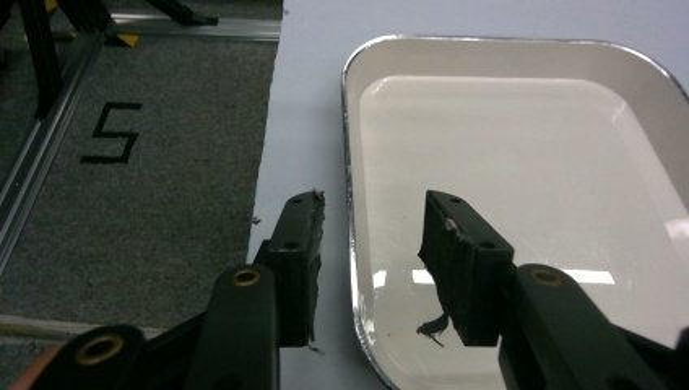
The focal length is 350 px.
In camera coordinates, the spot at pixel column 366, row 121 has a depth of 169 millimetres.
The distance between the camera and the spot at pixel column 619, row 236 comes out to 147 millimetres.
For the spot at pixel column 43, row 85 versus the spot at pixel column 665, row 226, the deeper object is the spot at pixel column 43, row 85.
Along the optical axis, the spot at pixel column 356, row 18 is offset behind the spot at pixel column 473, row 101 by 28 millimetres.
A string stretched from the spot at pixel column 619, row 236 to the spot at pixel column 611, row 251 would measure 9 millimetres.
